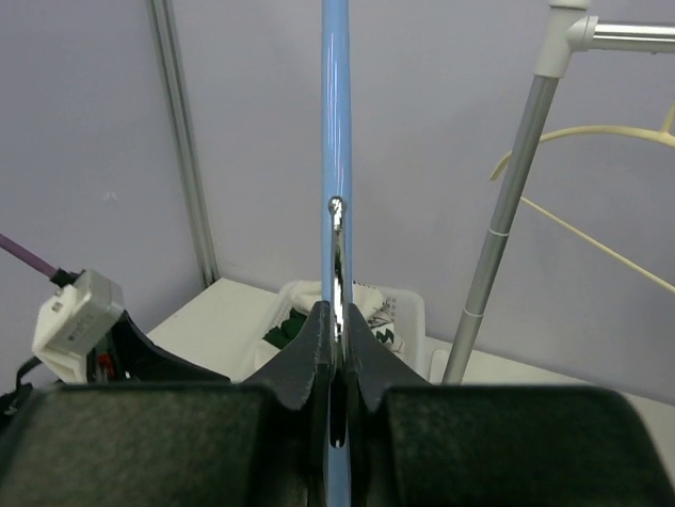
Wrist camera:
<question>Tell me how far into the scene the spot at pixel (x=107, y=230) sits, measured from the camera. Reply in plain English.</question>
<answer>74.6 centimeters or so.</answer>
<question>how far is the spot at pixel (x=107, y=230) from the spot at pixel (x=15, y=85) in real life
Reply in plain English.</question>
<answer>Just about 25.7 centimeters.</answer>
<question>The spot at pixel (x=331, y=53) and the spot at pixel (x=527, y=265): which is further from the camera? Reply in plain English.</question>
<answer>It's the spot at pixel (x=527, y=265).</answer>
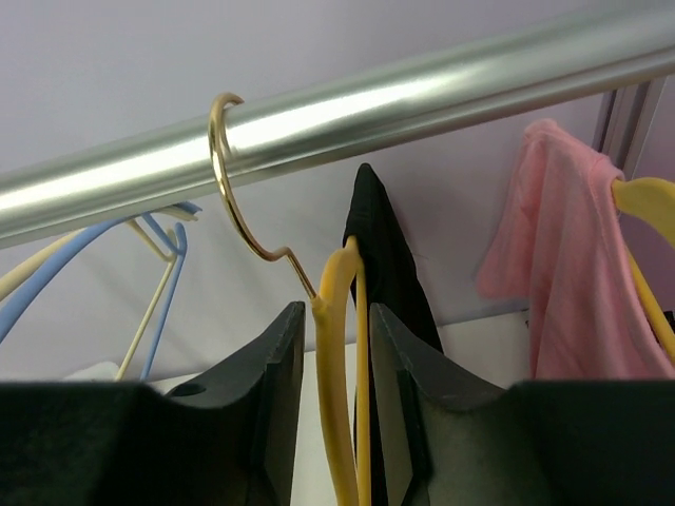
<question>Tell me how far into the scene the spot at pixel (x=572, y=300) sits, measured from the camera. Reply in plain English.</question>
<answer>27.8 centimeters or so.</answer>
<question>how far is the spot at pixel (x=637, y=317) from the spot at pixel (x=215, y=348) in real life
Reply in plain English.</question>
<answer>Just about 58.3 centimeters.</answer>
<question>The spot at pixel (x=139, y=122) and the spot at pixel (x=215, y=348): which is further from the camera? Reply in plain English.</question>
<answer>It's the spot at pixel (x=215, y=348).</answer>
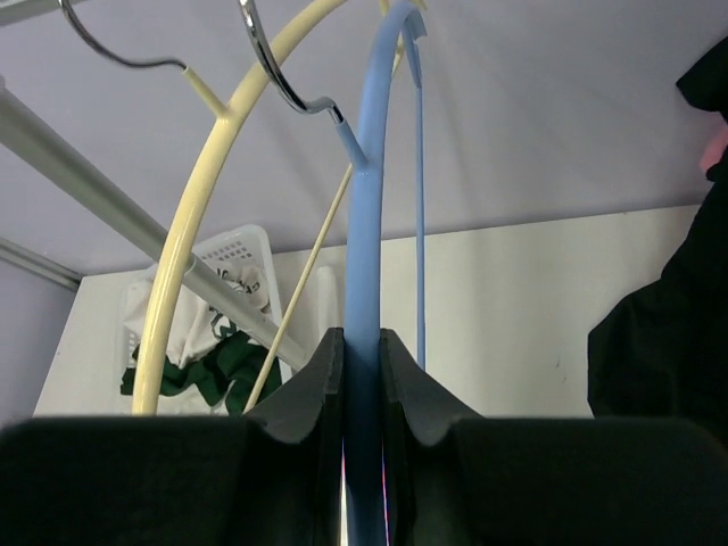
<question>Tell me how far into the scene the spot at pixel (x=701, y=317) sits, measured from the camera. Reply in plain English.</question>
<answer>42.8 centimeters or so.</answer>
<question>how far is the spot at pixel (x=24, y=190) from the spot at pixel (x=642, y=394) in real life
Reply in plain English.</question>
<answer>Just about 84.5 centimeters.</answer>
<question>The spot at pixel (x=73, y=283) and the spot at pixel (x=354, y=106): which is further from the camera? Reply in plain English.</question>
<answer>It's the spot at pixel (x=73, y=283).</answer>
